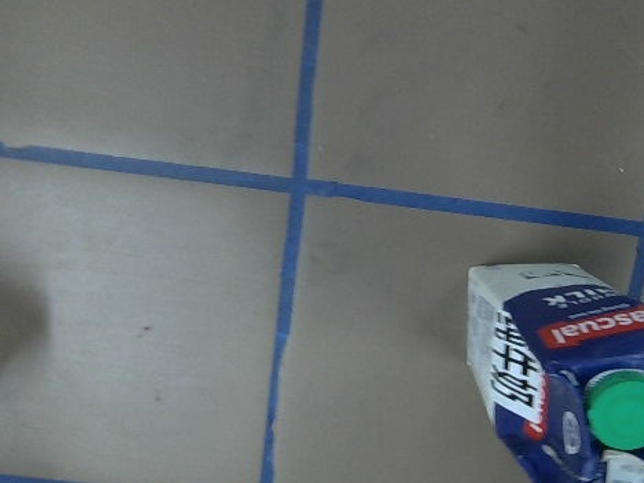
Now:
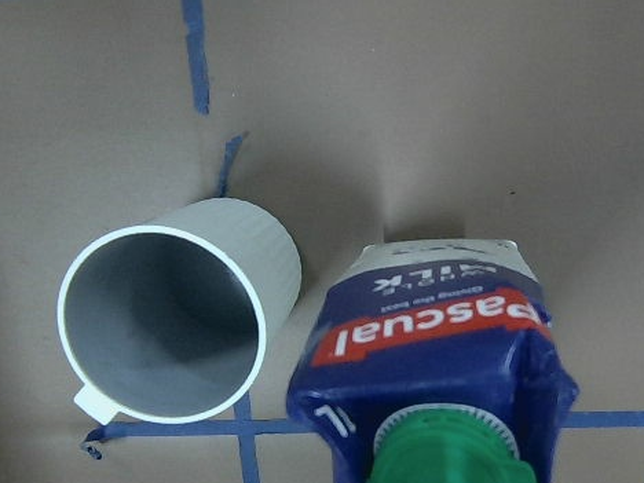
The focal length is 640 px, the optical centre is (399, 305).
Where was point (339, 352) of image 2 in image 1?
moved
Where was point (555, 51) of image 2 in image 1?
[181, 236]
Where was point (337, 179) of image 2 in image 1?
[17, 298]
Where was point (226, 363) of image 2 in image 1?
out of view
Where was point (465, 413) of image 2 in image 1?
moved
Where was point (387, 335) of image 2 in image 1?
moved
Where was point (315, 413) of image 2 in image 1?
moved
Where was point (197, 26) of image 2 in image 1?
out of view
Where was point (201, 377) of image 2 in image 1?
out of view
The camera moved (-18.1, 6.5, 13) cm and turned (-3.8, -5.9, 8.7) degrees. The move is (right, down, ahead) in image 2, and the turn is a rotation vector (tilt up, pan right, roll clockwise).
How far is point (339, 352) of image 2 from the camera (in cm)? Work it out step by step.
Match in image 1: it moved, so can't triangulate
Depth ≈ 14.7 cm
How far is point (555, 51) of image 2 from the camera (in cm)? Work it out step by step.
Match in image 1: (181, 236)
Lens distortion: small
Corrected for the turn = (181, 236) rotated by (3.8, 5.9, -8.7) degrees = (240, 224)
Disparity in x = 240 - 555 = -315 px
Pixels from centre = 240 - 399 = -159 px
Depth = (focal length · move right - pixels from centre · move ahead) / disparity = (640 · (-18.1) - (-159) · 13) / (-315) = (-11584 - (-2067)) / (-315) = -9517 / (-315) = 30.2 cm
